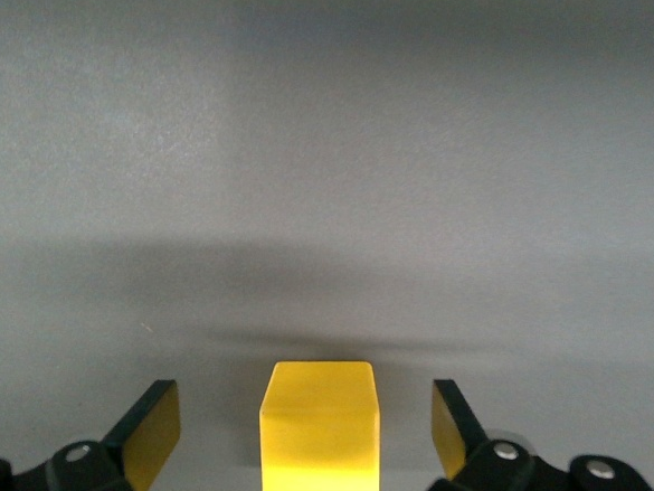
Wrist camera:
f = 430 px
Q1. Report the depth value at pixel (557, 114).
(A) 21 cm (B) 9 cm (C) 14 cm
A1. (A) 21 cm

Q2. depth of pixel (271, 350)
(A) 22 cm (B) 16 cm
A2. (A) 22 cm

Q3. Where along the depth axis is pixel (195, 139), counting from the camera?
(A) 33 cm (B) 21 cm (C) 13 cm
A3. (B) 21 cm

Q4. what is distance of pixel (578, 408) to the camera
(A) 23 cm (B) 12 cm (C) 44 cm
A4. (A) 23 cm

